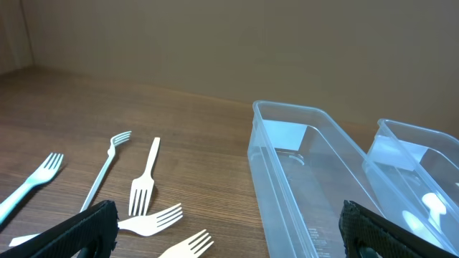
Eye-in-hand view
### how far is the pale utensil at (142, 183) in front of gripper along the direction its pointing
Approx. 18.0 cm.

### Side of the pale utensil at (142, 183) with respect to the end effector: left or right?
Left.

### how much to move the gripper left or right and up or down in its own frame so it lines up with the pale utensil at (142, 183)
11.9 cm to the left, then 13.3 cm down.

